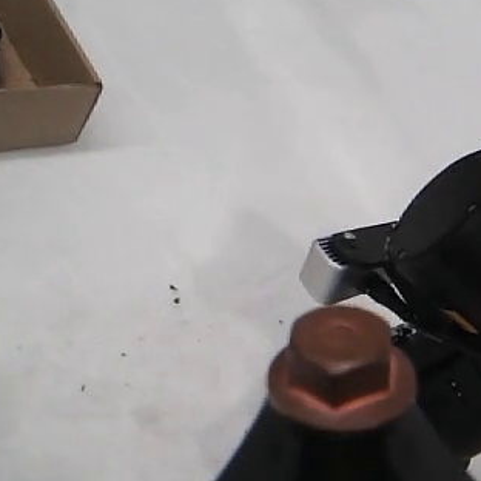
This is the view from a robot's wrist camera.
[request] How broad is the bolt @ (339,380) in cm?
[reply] 2.0
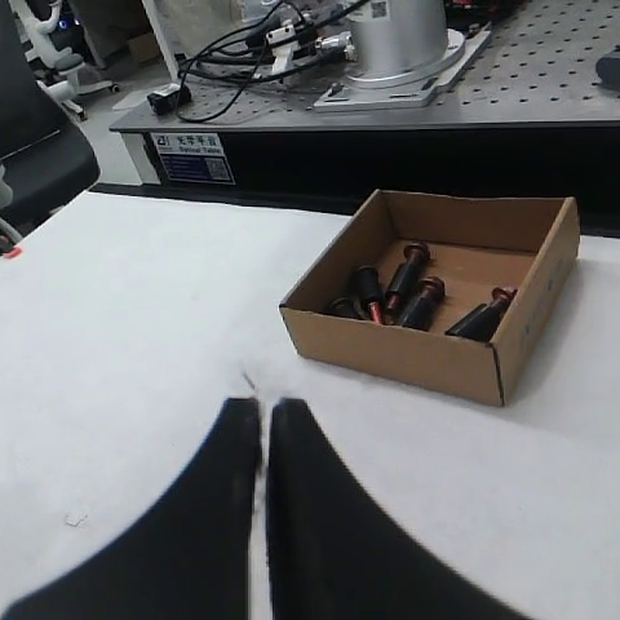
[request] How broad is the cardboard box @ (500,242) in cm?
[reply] 15.7
